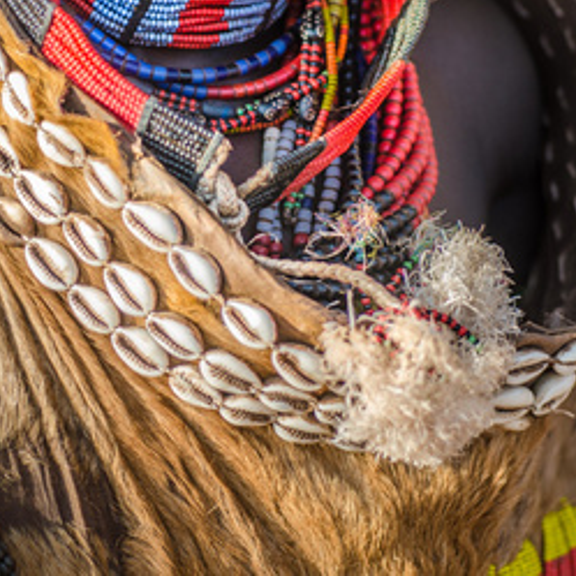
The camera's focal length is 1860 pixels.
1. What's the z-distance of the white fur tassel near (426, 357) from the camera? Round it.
27 inches
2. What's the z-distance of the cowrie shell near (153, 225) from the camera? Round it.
27 inches
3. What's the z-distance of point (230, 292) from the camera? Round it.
27 inches
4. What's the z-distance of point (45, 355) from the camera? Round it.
29 inches
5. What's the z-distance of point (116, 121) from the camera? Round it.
28 inches
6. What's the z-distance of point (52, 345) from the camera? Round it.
29 inches
